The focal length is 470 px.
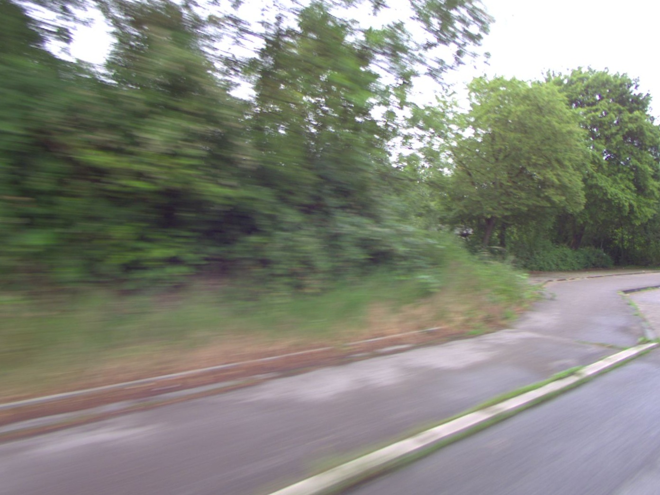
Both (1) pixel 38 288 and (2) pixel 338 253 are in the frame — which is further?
(2) pixel 338 253

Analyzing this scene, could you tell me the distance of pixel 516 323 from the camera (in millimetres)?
8681

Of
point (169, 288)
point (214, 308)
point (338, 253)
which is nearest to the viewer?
point (214, 308)

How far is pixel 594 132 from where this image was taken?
3619 cm

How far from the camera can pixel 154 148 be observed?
572 cm

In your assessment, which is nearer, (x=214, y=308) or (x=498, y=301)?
(x=214, y=308)

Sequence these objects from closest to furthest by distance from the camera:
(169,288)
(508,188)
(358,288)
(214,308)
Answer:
(214,308) < (169,288) < (358,288) < (508,188)

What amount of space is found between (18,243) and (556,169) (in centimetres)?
2455

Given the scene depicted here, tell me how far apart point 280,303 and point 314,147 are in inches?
198

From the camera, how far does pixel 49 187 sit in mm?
5478

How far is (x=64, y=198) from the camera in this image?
635cm

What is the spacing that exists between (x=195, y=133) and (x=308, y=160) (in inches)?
134

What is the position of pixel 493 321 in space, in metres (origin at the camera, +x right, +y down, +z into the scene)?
(2.98, 1.30, 8.67)

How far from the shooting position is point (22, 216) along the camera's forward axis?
17.9 ft

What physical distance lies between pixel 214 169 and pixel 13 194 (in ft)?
7.80

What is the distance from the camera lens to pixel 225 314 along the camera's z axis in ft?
19.2

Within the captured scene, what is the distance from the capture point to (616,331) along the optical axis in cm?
821

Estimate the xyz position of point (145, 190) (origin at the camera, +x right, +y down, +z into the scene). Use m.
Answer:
(-2.29, -0.68, 5.80)

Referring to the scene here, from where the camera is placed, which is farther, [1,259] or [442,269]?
[442,269]

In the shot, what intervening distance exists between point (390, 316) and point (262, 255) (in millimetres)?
2158

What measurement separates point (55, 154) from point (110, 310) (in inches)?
80.8

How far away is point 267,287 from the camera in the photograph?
21.8 ft

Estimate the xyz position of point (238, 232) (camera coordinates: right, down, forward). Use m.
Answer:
(-1.39, -0.22, 7.08)
